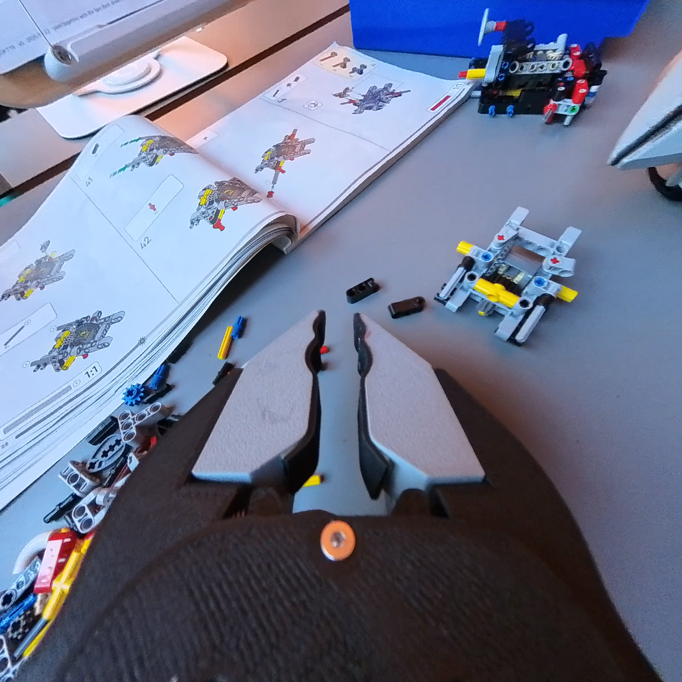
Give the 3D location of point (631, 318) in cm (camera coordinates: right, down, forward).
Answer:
(17.6, -1.4, 17.4)

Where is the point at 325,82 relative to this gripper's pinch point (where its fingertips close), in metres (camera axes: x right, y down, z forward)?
(-0.017, -0.276, 0.171)

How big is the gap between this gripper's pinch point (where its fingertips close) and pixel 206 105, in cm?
35.1

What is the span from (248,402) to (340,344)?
106 millimetres

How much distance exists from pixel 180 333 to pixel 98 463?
8.4 cm

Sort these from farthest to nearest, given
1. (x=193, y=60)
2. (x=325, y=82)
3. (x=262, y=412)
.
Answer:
(x=193, y=60), (x=325, y=82), (x=262, y=412)

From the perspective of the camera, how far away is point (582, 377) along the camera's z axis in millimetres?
162

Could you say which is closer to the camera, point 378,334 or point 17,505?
point 378,334

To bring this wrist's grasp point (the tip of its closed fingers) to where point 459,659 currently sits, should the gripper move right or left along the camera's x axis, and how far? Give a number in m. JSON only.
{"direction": "right", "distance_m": 0.016}

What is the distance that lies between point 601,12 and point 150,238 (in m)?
0.445

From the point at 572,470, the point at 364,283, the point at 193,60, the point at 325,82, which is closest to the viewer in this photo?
the point at 572,470

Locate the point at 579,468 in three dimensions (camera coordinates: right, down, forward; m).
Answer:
(0.119, 0.063, 0.142)

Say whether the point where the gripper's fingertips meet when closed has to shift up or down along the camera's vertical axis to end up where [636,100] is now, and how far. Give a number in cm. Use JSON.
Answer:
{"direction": "up", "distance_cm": 21.0}

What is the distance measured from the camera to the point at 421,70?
325 mm

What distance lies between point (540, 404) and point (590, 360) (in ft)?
0.140

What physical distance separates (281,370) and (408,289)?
0.431 ft

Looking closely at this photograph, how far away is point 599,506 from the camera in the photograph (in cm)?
13.5

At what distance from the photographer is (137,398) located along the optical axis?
17.2cm

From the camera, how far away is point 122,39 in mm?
259

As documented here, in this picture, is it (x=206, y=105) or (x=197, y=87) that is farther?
(x=197, y=87)

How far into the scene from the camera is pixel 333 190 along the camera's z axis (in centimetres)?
24.2

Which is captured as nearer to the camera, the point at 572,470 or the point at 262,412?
the point at 262,412

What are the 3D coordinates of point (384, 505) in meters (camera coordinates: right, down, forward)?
(0.022, 0.082, 0.143)

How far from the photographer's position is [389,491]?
74 mm

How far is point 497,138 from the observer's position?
0.261 m

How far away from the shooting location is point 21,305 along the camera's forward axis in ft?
0.712

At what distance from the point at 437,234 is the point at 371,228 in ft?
0.168
